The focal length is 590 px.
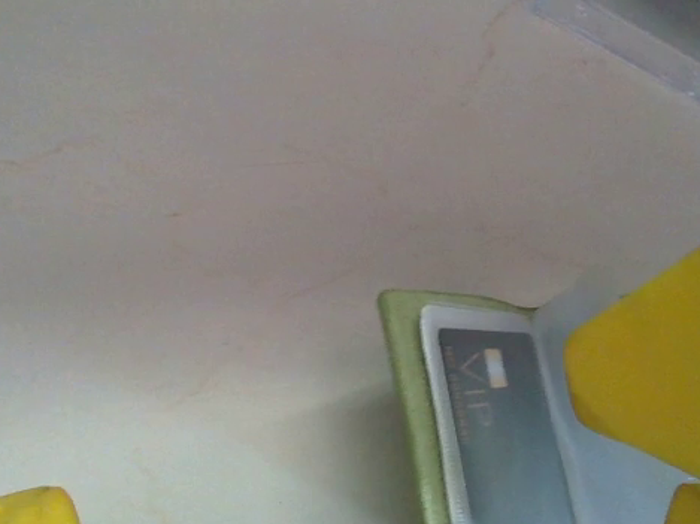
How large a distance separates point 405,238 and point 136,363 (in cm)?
9.7

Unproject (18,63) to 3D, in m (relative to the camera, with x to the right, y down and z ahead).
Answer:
(-0.108, -0.065, 0.197)

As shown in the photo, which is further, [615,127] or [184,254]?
[615,127]

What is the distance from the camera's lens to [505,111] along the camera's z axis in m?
0.235

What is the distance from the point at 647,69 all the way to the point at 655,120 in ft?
0.084

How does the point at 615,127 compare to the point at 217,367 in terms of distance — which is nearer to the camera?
the point at 217,367

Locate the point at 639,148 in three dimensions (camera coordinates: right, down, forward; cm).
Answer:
(12.1, -4.7, 24.4)

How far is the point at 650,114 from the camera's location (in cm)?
25.2

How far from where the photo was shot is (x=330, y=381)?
0.602ft

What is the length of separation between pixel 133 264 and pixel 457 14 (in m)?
0.164

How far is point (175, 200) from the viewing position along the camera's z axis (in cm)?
19.3

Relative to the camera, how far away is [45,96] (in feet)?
0.639

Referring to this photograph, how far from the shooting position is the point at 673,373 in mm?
72

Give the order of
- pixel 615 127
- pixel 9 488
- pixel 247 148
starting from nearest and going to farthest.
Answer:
pixel 9 488, pixel 247 148, pixel 615 127

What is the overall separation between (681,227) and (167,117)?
202 millimetres

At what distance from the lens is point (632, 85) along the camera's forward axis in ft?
0.837

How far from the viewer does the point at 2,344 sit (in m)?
0.167
